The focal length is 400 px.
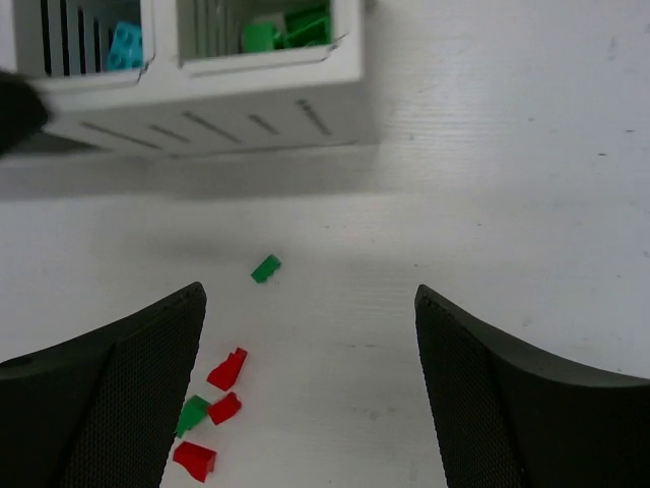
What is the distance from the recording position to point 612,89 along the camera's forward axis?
0.264 meters

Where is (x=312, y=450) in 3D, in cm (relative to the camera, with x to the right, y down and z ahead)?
(-1.1, 16.3, 32.2)

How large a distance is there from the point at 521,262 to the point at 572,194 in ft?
0.189

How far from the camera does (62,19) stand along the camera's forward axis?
0.229 m

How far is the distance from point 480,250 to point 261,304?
0.174 m

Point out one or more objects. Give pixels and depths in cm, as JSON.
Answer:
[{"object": "table", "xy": [508, 203], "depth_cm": 28.1}, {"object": "loose green brick", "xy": [265, 268], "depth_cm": 31.4}]

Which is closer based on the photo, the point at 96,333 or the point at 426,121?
the point at 96,333

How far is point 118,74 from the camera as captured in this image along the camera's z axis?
0.627 feet

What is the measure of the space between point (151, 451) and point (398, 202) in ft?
0.767

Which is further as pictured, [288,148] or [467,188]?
[288,148]

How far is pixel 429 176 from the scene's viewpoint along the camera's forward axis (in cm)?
29.1

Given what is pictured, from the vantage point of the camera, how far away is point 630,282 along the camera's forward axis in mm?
269

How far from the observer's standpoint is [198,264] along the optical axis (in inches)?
13.05

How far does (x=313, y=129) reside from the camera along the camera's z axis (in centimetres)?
25.0

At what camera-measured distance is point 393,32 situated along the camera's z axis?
0.290 m

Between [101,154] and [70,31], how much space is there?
0.414ft

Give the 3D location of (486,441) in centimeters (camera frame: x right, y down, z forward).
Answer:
(3.4, 4.0, 8.3)

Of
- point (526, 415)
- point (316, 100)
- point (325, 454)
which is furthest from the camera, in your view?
point (325, 454)
